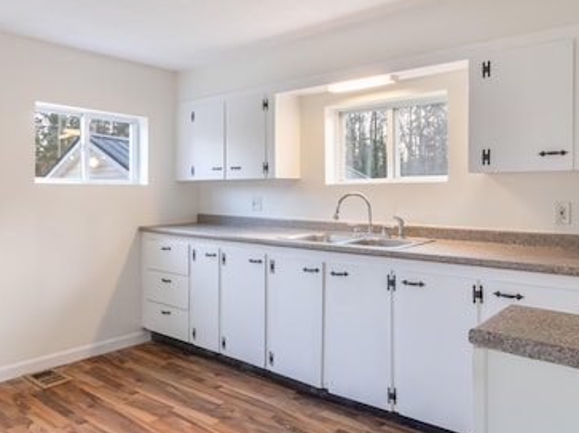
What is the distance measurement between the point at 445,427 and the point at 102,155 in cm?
305

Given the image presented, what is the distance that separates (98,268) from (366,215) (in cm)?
204

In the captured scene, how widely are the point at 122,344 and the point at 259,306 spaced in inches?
54.6

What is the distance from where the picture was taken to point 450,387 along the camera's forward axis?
2.33m

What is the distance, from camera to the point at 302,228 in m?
3.63

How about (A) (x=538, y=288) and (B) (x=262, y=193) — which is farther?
(B) (x=262, y=193)

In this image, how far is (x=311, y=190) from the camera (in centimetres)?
361

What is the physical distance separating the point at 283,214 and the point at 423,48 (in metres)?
1.57

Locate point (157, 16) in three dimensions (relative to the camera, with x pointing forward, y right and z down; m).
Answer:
(2.88, -0.80, -1.20)

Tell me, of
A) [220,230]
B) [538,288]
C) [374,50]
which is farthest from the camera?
[220,230]

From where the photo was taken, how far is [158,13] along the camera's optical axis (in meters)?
2.83

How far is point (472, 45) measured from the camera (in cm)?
258

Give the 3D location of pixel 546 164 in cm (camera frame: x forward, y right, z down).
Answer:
(233, 121, -24)

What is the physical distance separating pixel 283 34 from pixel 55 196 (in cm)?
195

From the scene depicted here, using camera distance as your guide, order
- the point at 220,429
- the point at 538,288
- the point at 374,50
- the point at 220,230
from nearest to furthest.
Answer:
the point at 538,288
the point at 220,429
the point at 374,50
the point at 220,230

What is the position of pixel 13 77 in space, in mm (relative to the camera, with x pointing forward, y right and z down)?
(3142, -1836, -926)

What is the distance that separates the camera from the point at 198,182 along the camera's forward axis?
432 cm

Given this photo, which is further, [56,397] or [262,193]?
[262,193]

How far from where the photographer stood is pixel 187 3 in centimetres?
270

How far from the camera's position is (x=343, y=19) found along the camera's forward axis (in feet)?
9.84

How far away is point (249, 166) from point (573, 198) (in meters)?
2.07

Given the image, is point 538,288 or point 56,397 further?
point 56,397

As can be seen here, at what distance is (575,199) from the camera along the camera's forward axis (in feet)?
8.23
